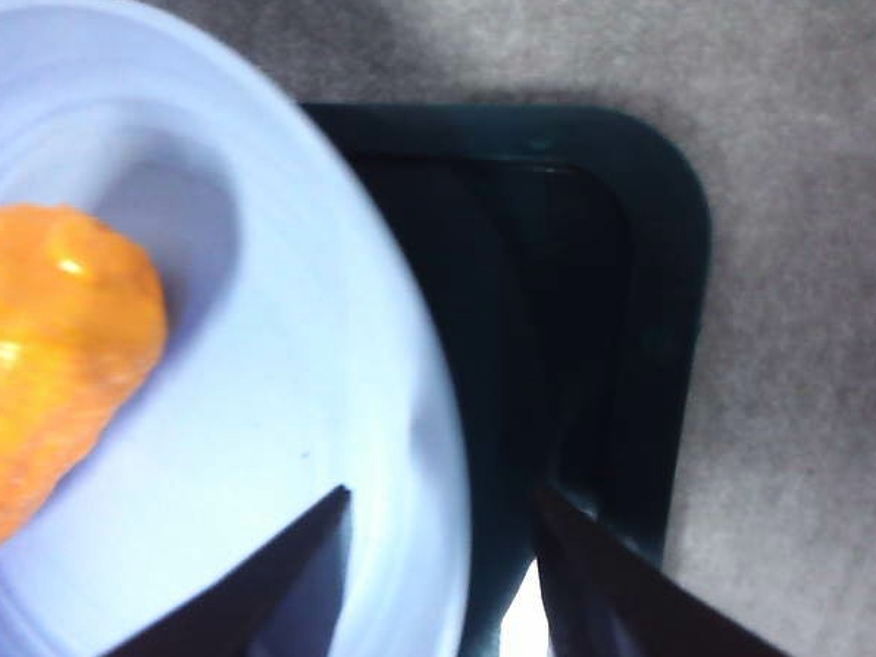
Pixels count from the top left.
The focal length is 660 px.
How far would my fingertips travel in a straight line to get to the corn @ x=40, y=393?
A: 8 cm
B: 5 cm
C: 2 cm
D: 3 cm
A

